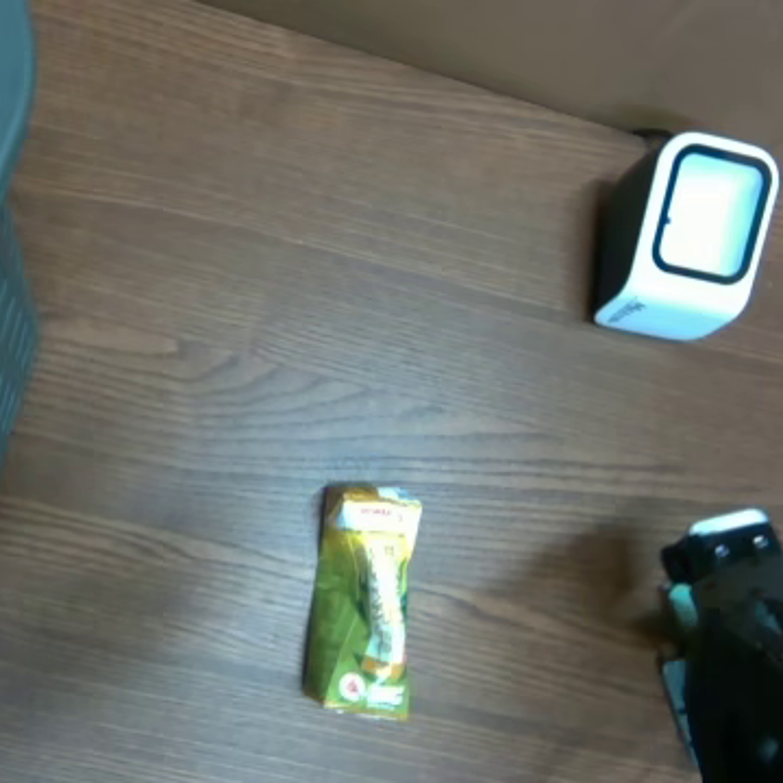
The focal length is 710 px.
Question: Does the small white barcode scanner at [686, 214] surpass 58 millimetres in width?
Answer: yes

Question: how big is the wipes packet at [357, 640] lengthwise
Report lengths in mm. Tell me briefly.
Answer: The longest visible dimension of the wipes packet at [357, 640] is 129 millimetres.

